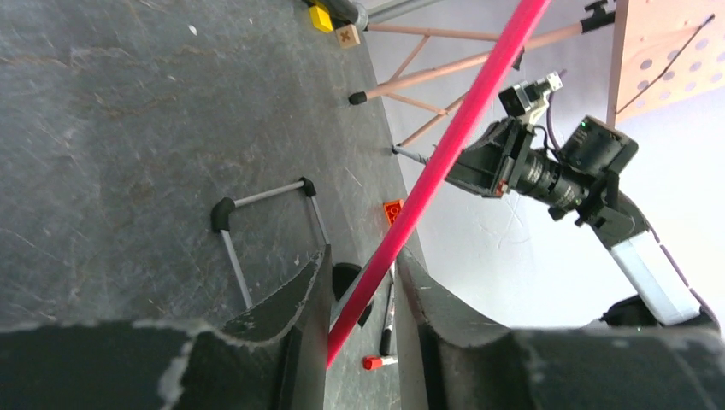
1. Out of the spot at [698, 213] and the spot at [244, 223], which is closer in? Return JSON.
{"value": "spot at [244, 223]"}
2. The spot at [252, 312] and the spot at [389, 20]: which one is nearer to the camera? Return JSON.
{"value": "spot at [252, 312]"}
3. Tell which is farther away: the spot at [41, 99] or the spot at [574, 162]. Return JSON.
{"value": "spot at [574, 162]"}
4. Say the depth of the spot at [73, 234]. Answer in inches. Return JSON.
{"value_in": 6}
